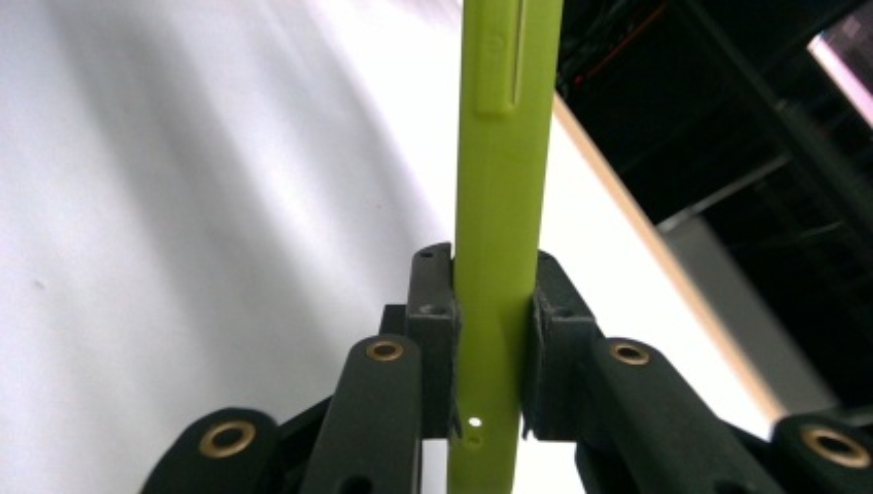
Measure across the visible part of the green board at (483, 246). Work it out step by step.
Actual span ≈ 1.4 cm
Opposite edges: (455, 245), (535, 248)
Span in pixels = √((535 − 455)² + (248 − 245)²) = 80 px
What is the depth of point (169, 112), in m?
0.17
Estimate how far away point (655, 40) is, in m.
1.34
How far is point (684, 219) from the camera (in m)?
1.51
